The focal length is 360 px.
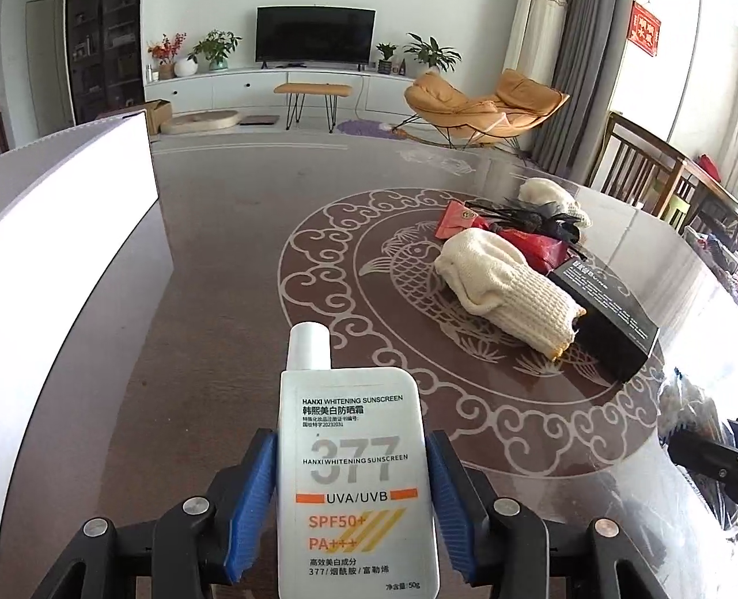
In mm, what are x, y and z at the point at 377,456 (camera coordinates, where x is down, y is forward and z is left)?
(50, 106, -3)

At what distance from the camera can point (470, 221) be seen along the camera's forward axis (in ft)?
1.01

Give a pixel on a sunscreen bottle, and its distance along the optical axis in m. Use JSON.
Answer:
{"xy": [353, 501], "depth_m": 0.094}

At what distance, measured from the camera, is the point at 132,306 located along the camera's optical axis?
0.698 feet

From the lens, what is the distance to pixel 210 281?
24.0cm

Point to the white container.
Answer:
(40, 270)

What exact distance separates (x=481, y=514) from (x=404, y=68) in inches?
121.68

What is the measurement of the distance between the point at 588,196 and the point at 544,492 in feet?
1.98

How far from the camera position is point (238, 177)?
0.38 metres

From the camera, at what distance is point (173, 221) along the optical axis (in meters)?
0.30

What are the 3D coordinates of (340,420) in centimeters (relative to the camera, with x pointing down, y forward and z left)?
(4.1, 11.4, 1.0)

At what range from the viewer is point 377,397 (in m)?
0.12

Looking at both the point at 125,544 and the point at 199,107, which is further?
the point at 199,107

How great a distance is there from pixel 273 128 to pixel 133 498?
99.05 inches

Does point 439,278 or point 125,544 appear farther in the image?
point 439,278

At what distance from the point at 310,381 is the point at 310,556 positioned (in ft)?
0.20

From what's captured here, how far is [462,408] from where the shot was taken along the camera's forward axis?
0.625ft

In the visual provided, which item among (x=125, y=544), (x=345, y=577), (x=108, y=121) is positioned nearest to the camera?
(x=125, y=544)

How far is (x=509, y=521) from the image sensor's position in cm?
6.6
